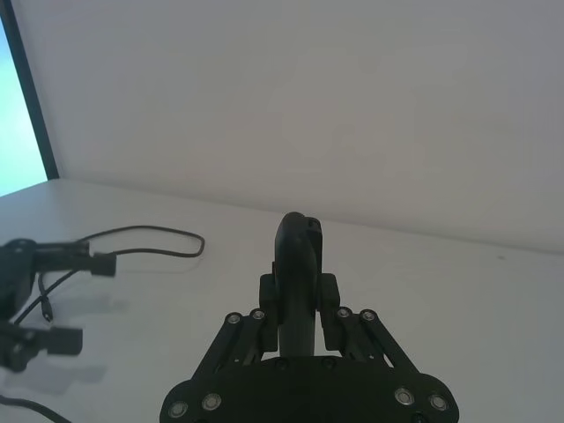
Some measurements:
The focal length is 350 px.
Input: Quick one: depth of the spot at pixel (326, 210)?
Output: 0.646m
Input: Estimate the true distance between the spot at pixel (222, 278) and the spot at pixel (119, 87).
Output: 0.462m
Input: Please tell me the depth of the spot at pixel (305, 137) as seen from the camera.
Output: 0.598m
